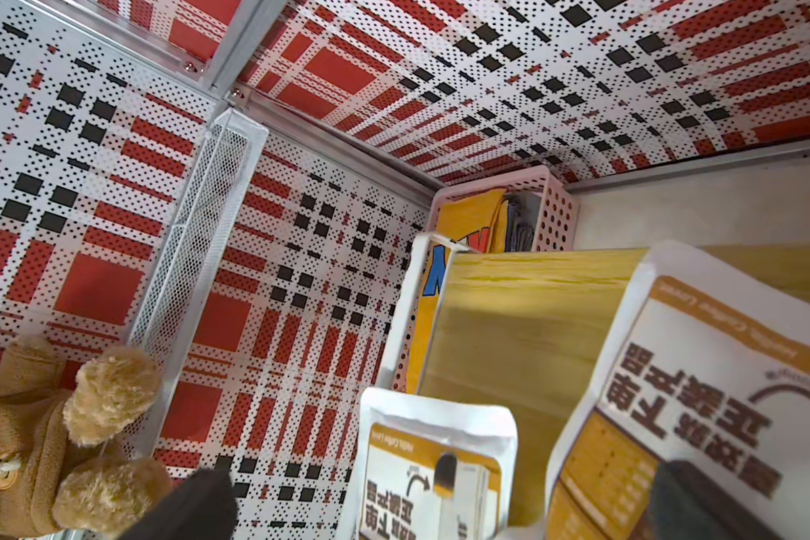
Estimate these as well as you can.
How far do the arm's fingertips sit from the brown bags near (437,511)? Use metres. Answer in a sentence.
The gap between the jaw tips and the brown bags near (437,511) is about 0.067 m.

